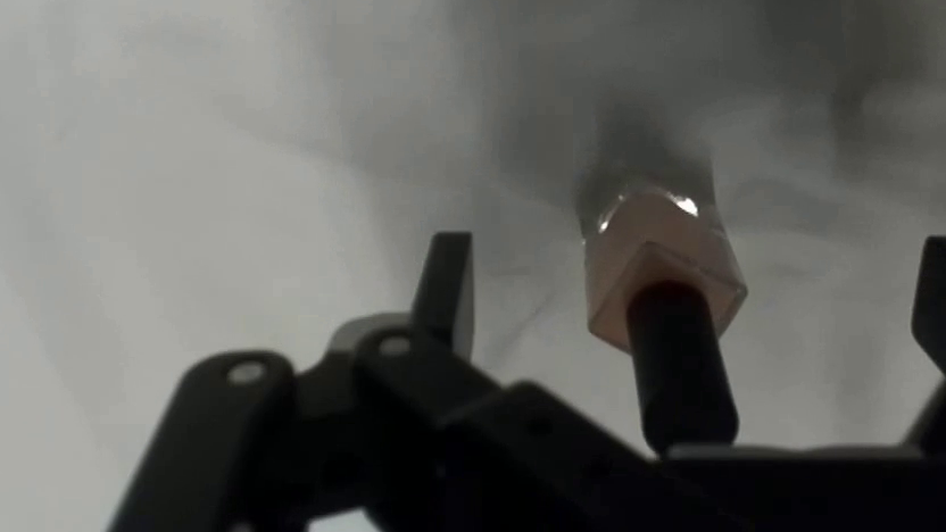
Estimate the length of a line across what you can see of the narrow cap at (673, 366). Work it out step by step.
Real size ~ 1.7 cm
Edge pixels: (634, 372), (722, 359)
Size in pixels = sqrt((722 - 634)**2 + (372 - 359)**2) = 89 px
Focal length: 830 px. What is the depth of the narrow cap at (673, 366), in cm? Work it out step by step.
Depth = focal length * real size / size in pixels = 830 * 1.7 / 89 = 15.9 cm
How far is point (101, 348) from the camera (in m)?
0.243
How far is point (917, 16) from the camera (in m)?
0.192
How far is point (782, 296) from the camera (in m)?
0.225
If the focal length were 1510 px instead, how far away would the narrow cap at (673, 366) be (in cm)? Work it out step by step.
Depth = focal length * real size / size in pixels = 1510 * 1.7 / 89 = 28.8 cm
